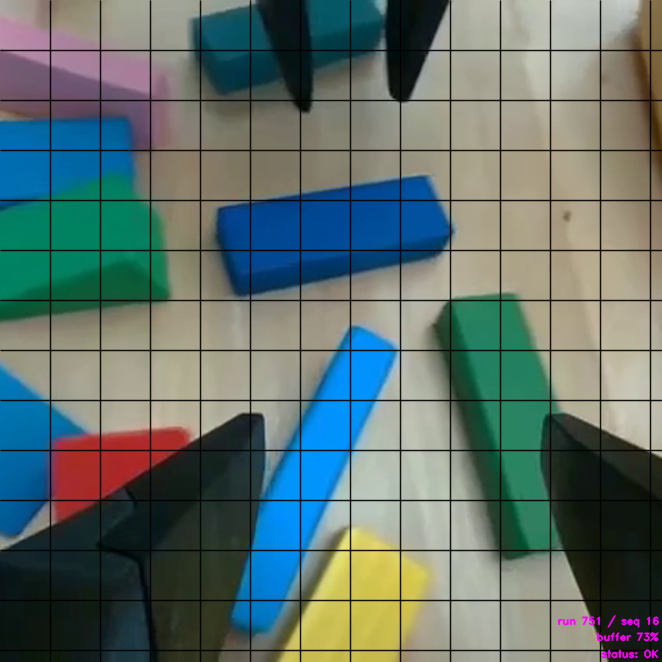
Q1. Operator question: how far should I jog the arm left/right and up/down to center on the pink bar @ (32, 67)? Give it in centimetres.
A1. Left by 10.3 cm, up by 6.7 cm

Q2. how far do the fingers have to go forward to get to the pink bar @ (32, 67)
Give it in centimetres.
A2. ~9.3 cm

